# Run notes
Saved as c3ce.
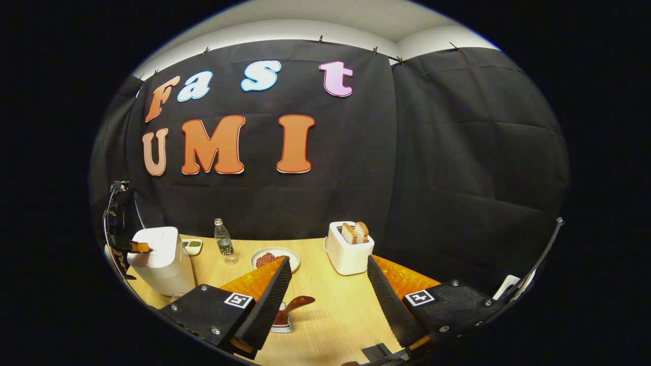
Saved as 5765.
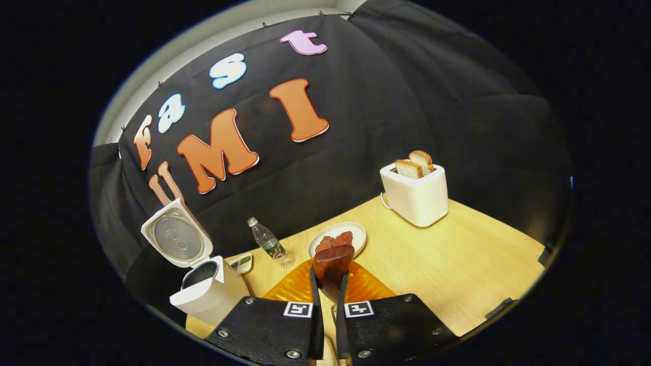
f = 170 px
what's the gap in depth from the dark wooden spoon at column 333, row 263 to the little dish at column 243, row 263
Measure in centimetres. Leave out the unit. 49.1
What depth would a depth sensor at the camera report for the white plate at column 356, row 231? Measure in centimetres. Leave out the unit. 53.6
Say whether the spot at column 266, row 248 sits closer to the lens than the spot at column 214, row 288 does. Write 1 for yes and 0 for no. 0
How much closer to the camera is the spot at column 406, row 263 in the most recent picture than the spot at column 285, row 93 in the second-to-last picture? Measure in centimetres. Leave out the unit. 32.9
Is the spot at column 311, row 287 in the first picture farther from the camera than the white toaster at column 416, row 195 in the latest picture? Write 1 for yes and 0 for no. 1
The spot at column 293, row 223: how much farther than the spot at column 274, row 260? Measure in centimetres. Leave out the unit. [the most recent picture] 24.6
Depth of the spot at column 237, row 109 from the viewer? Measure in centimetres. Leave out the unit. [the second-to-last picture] 61.1
